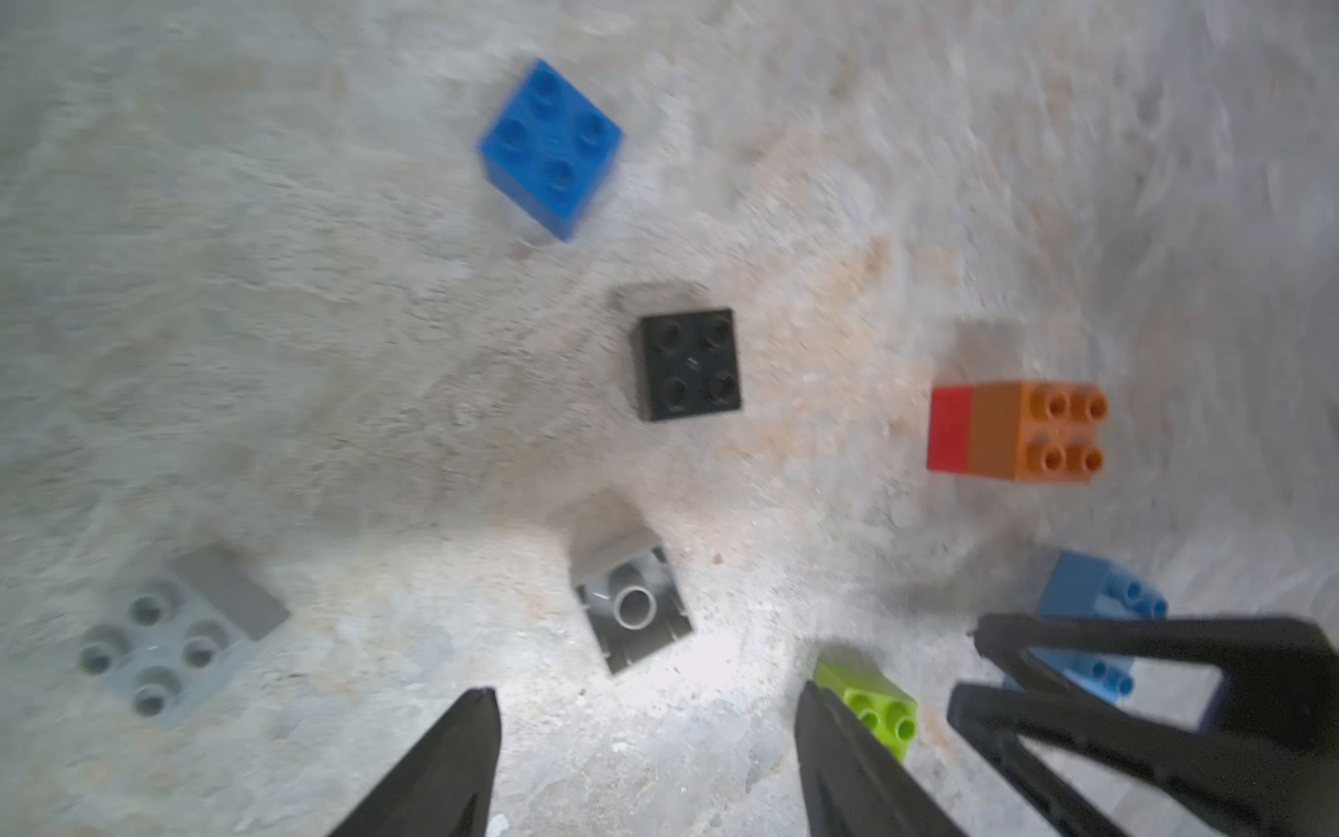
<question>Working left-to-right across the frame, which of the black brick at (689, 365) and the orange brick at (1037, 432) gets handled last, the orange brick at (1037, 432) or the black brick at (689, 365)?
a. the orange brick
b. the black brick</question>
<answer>a</answer>
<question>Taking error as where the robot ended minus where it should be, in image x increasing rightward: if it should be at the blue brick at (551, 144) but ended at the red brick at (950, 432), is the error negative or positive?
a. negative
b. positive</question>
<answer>b</answer>
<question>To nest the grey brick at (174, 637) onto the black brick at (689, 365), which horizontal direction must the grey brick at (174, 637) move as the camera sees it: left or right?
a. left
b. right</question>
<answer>b</answer>
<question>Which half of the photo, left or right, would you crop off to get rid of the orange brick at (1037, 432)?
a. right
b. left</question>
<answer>a</answer>
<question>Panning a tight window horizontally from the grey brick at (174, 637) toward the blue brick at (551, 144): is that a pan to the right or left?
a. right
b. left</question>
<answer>a</answer>
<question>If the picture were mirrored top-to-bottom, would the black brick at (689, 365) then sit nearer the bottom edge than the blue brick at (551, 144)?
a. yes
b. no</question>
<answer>b</answer>
